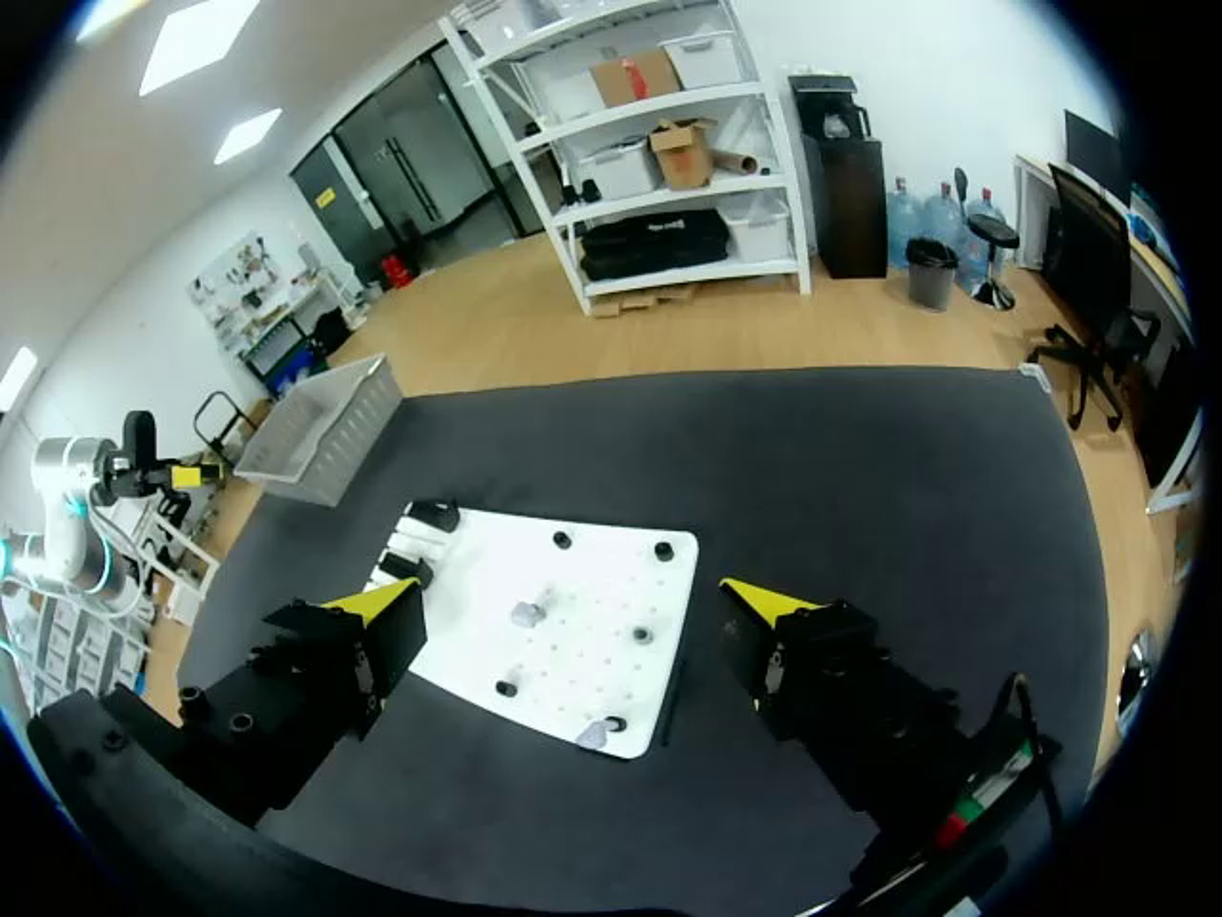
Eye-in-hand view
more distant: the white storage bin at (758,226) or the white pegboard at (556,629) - the white storage bin
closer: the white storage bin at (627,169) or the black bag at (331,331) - the white storage bin
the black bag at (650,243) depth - 181.6 cm
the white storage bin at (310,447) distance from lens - 64.3 cm
